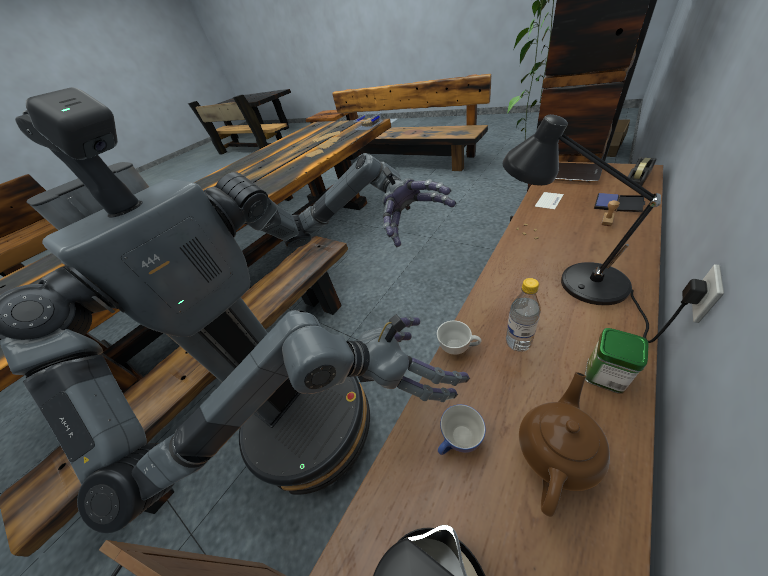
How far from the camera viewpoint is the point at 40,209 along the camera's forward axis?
1.991 ft

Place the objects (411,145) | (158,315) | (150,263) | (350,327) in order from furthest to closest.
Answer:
(411,145), (350,327), (158,315), (150,263)

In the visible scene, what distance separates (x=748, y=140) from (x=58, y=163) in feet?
29.099

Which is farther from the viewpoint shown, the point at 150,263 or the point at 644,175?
the point at 644,175

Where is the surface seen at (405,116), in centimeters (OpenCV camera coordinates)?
(41.6, -331.9, 557.7)

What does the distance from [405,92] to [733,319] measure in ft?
12.849

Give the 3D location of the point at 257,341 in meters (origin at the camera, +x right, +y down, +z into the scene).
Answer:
(-0.495, 0.209, 1.127)

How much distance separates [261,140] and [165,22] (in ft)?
13.335

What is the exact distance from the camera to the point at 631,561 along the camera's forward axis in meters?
0.450

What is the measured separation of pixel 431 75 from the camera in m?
4.877

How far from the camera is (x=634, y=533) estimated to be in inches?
18.54

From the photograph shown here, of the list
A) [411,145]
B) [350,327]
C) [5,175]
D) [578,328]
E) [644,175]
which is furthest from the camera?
[5,175]

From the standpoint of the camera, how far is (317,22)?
532.1 centimetres

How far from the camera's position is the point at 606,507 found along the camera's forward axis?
1.639 ft

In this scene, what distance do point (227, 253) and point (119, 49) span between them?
853.4 centimetres

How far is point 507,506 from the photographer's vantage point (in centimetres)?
52.6

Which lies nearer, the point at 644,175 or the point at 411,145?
the point at 644,175

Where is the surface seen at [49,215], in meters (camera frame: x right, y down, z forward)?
(-0.716, -0.155, 0.617)

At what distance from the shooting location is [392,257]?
248.4 centimetres

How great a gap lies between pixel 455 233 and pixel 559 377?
2.022 meters

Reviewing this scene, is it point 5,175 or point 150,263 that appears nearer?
point 150,263

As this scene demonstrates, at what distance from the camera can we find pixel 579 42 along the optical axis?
125.5 centimetres

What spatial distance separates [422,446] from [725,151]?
994 millimetres
